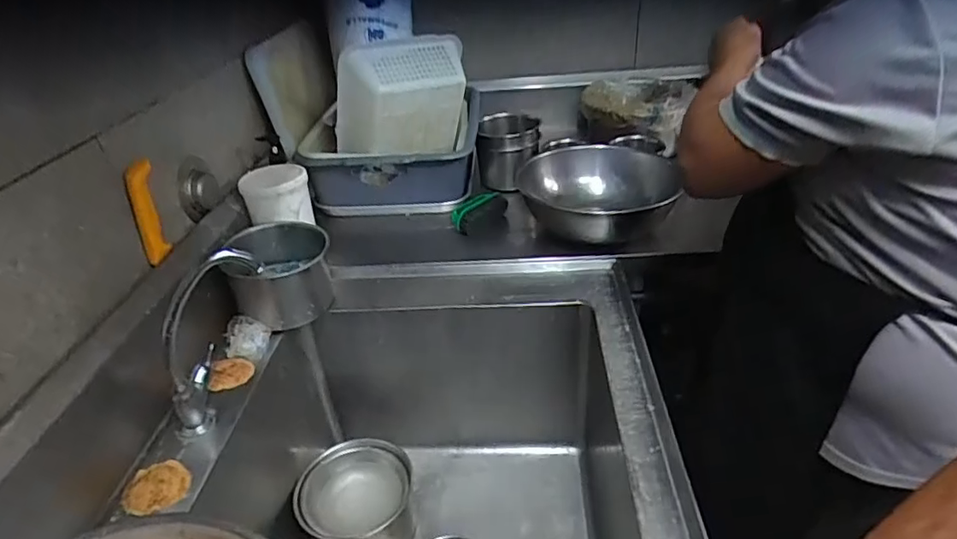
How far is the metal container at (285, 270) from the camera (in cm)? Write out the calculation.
Edge pixels: (219, 268), (329, 269)
True size ≈ 19.0 cm
Size in pixels = √((329 - 219)² + (269 - 268)²) = 110 px
Focal length ≈ 560 px
Depth = focal length × true size / size in pixels = 560 × 19.0 / 110 = 96.7 cm
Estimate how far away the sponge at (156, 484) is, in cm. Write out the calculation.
Edge pixels: (120, 504), (191, 474)
True size ≈ 9.4 cm
Size in pixels = √((191 - 120)² + (504 - 474)²) = 77 px
Depth = focal length × true size / size in pixels = 560 × 9.4 / 77 = 68.4 cm
